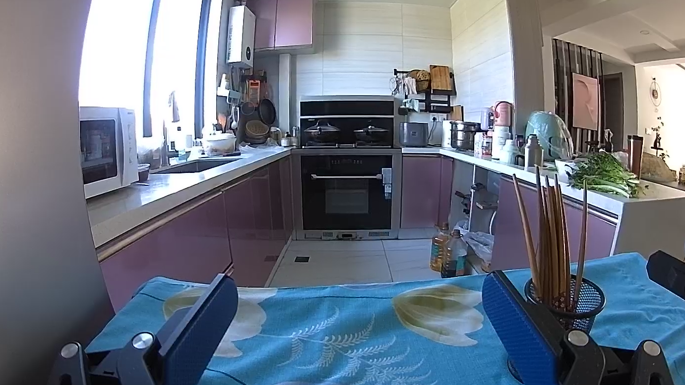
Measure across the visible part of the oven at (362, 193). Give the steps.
True size ≈ 85.9 cm
Edges: (296, 193), (400, 193)
Size in pixels = 400 − 296 = 104 px
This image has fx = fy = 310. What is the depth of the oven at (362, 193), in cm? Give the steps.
Distance from the camera = focal length × true size ÷ size in pixels = 310 × 85.9 ÷ 104 = 256.0 cm
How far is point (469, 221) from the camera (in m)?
1.917
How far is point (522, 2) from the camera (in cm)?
160.9
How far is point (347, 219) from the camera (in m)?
2.568
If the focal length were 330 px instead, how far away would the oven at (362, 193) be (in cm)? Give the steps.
Distance from the camera = focal length × true size ÷ size in pixels = 330 × 85.9 ÷ 104 = 272.6 cm
